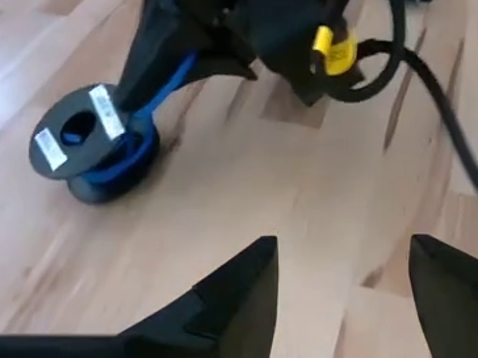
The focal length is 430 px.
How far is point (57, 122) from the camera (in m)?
0.25
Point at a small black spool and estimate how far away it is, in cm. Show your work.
Position in the image: (100, 160)
Opposite edges: (51, 109), (138, 182)
Apparent size = sqrt((138 - 51)^2 + (182 - 109)^2) = 114 px
Real size ≈ 6.7 cm
Depth = focal length * real size / apparent size = 430 * 6.7 / 114 = 25.3 cm
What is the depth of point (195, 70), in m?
0.24
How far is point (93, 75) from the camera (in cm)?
34.2
